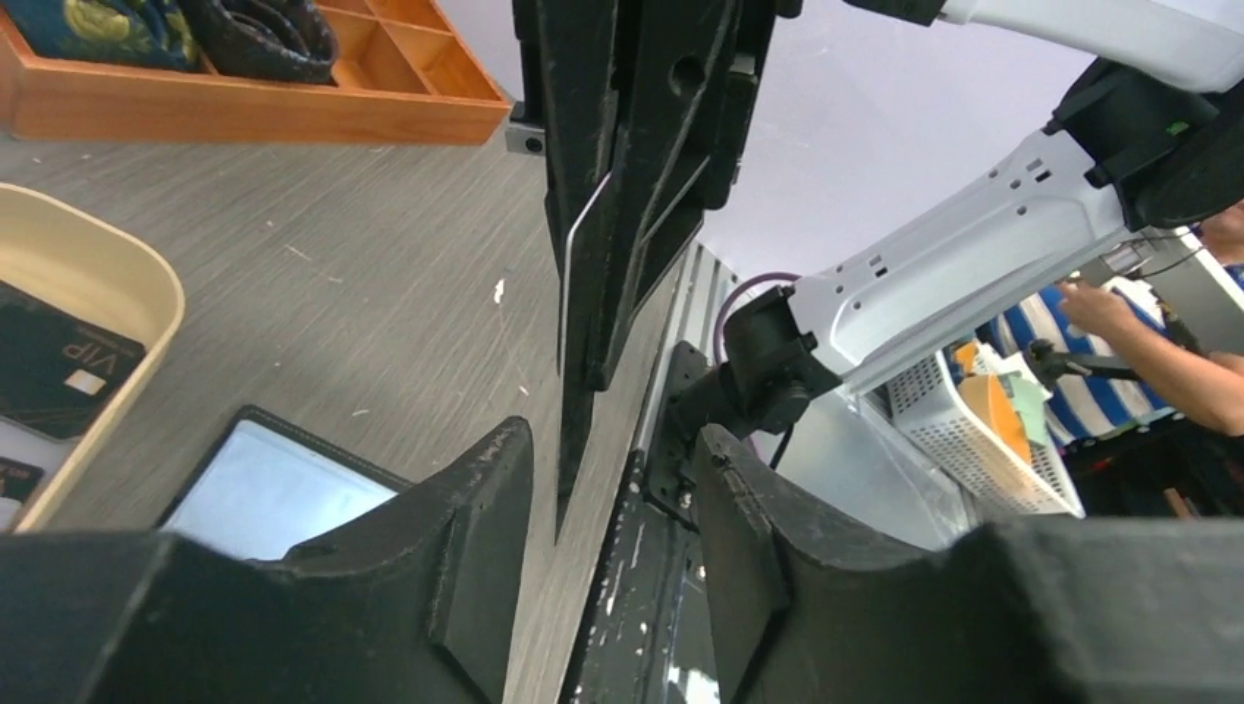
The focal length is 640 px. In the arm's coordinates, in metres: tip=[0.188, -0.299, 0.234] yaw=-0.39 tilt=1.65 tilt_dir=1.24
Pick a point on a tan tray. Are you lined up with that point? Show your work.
Tan tray: pixel (75, 263)
Going straight down, the gripper lands at: (307, 688)
Offset right in the image ≈ -0.165 m
Offset up in the image ≈ 0.140 m
Image right, in the arm's axes = (cos(yaw), sin(yaw)) = (cos(-0.39), sin(-0.39)) = (0.925, -0.380)
Image up, in the arm's axes = (-sin(yaw), cos(yaw)) = (0.380, 0.925)
Move = offset right × image right + offset up × image up = -0.165 × (0.925, -0.380) + 0.140 × (0.380, 0.925) = (-0.099, 0.192) m
Target = tip + move = (0.188, -0.299) + (-0.099, 0.192) = (0.089, -0.107) m
Distance to move = √((-0.099)² + 0.192²) = 0.216 m
Lined up (within 0.02 m)? 0.216 ≥ 0.02, so no
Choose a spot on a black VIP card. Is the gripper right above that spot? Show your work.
Black VIP card: pixel (66, 360)
Going straight down, the gripper lands at: (307, 688)
Offset right in the image ≈ -0.144 m
Offset up in the image ≈ 0.095 m
Image right, in the arm's axes = (cos(yaw), sin(yaw)) = (cos(-0.39), sin(-0.39)) = (0.925, -0.380)
Image up, in the arm's axes = (-sin(yaw), cos(yaw)) = (0.380, 0.925)
Move = offset right × image right + offset up × image up = -0.144 × (0.925, -0.380) + 0.095 × (0.380, 0.925) = (-0.097, 0.143) m
Target = tip + move = (0.188, -0.299) + (-0.097, 0.143) = (0.091, -0.156) m
Distance to move = √((-0.097)² + 0.143²) = 0.173 m
Lined up (within 0.02 m)? 0.173 ≥ 0.02, so no
